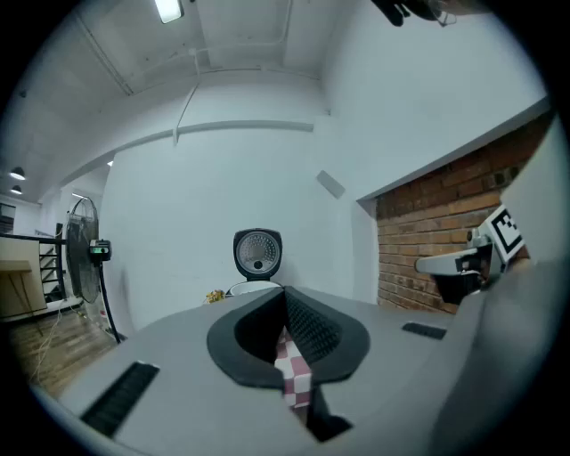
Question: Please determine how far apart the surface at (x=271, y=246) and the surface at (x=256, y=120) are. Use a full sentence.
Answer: The distance separating the surface at (x=271, y=246) and the surface at (x=256, y=120) is roughly 104.1 centimeters.

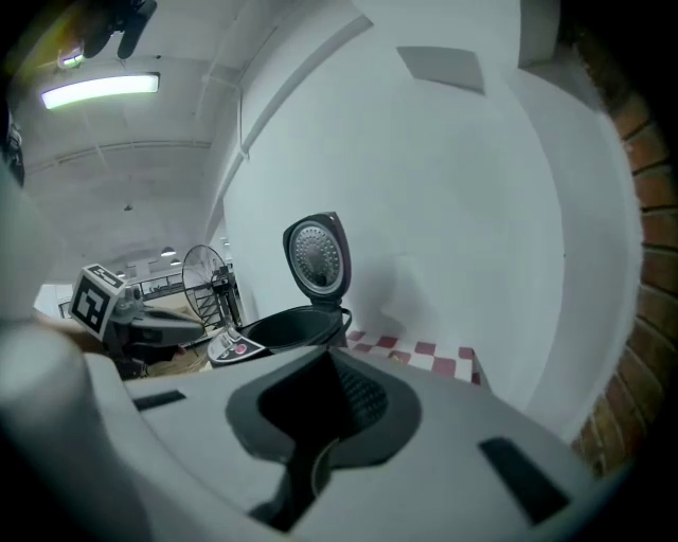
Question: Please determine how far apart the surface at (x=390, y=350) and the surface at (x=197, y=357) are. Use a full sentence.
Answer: The distance separating the surface at (x=390, y=350) and the surface at (x=197, y=357) is roughly 284.2 centimeters.

